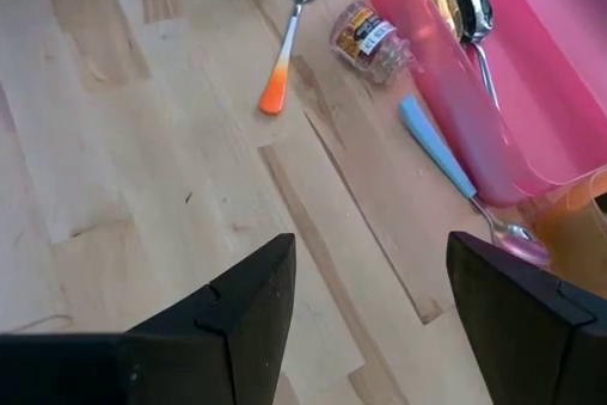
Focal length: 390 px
Query: Dragging the mouse pointer from the blue-handled spoon at (x=448, y=160) to the orange-handled spoon at (x=282, y=56) in this image, which way would it move, right or left?
Result: left
Query: If the blue-handled spoon at (x=448, y=160) were turned to face the orange-handled spoon at (x=282, y=56), would it be facing to the right or left in the photo?
Result: left
Query: Should a rope on the pink tray at (x=572, y=94) be pulled rightwards to centre it in the frame?
Result: no
Query: To slide the pink tray at (x=572, y=94) to the horizontal centre of the photo, which way should it move, left or right?
Result: left
